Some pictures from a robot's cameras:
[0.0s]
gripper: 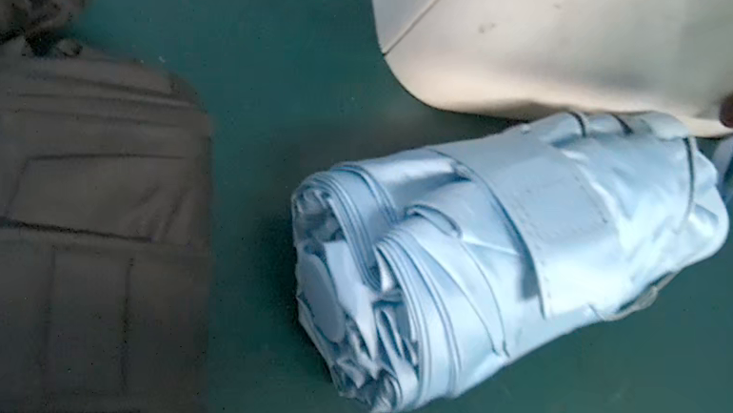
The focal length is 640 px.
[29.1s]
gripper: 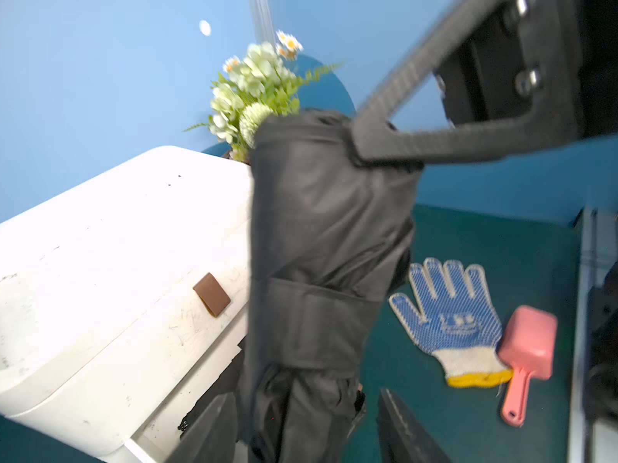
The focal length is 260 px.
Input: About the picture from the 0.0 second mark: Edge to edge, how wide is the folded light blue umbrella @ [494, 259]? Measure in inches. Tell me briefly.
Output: Roughly 2.1 inches.
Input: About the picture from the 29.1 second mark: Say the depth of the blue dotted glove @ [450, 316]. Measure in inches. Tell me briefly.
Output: Somewhere near 14.8 inches.
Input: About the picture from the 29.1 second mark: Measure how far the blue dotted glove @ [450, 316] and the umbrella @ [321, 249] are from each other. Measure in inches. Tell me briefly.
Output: About 14.2 inches apart.
